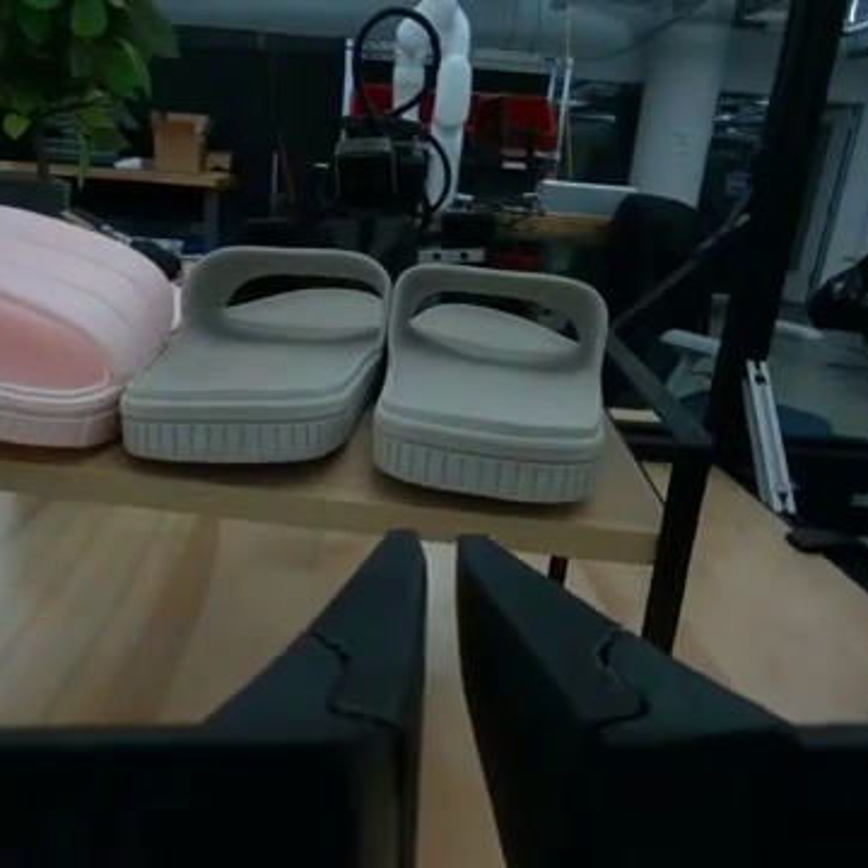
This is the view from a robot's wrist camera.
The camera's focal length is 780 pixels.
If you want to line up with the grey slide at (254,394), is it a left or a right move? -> Left
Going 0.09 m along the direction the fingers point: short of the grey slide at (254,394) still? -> Yep
